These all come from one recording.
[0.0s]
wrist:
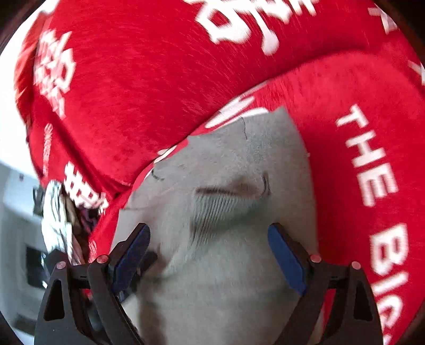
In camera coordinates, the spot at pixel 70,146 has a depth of 38 cm.
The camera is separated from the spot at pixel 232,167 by 18 cm.
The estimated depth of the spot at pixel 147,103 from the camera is 24 cm.
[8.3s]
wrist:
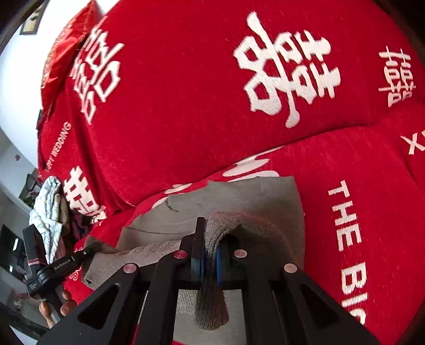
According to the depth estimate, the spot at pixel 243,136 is 29 cm from the camera.
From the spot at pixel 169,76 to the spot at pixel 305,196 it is 30 cm.
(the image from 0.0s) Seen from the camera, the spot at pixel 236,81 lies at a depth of 22 cm.
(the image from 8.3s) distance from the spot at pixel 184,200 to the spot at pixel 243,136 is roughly 19 cm
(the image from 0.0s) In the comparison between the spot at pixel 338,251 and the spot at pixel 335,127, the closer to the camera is the spot at pixel 338,251.
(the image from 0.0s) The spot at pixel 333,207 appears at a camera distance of 10 cm.
